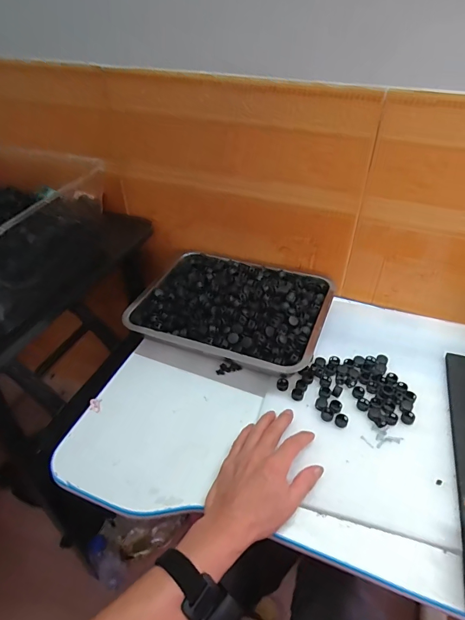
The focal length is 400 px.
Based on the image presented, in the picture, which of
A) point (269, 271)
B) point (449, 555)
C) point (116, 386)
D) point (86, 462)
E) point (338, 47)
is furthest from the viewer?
point (338, 47)

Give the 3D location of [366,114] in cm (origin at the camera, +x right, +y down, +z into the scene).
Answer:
(18.5, -27.1, 55.6)

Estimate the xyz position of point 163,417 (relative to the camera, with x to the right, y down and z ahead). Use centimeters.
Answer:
(-9.9, 15.3, 57.3)

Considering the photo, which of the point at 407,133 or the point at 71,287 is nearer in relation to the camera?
the point at 407,133

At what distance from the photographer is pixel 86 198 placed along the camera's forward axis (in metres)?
0.66

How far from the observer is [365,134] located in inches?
22.58

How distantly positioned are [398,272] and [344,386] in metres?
0.24

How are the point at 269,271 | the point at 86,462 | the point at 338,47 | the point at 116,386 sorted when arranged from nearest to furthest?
the point at 86,462 → the point at 116,386 → the point at 269,271 → the point at 338,47

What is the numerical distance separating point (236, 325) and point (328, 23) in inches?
36.66

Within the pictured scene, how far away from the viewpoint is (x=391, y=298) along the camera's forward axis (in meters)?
0.71

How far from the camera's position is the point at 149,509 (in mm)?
472

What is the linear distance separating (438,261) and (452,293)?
0.196ft

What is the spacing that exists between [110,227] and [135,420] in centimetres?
34.0

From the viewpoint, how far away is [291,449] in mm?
486

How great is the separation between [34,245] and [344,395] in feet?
1.63

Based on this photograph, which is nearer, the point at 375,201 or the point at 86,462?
the point at 86,462

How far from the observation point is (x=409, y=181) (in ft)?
1.98

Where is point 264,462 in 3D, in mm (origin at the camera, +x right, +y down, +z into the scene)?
(37, 176, 466)

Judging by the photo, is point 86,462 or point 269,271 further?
point 269,271

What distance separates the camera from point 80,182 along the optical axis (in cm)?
67.3

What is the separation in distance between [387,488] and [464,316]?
1.132 feet

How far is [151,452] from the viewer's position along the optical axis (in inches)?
21.01

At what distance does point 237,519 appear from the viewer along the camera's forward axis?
420mm
